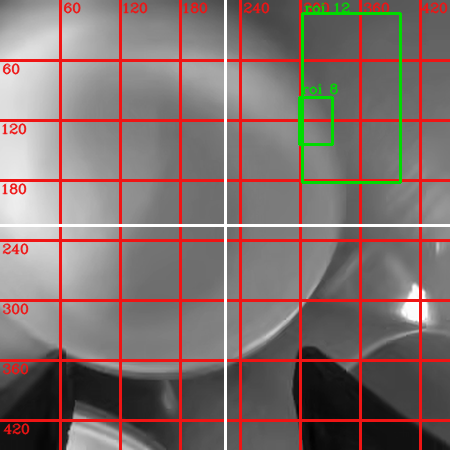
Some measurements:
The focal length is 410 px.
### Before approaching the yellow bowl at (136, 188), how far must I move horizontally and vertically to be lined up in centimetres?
2.0 cm left; 1.3 cm up

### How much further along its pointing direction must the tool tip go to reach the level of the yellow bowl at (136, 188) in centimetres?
8.5 cm

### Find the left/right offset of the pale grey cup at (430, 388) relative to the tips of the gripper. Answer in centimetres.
13.9 cm right

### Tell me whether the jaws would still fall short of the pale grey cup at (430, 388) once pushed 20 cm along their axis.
no

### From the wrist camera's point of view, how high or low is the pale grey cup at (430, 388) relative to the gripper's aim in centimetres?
11.2 cm down

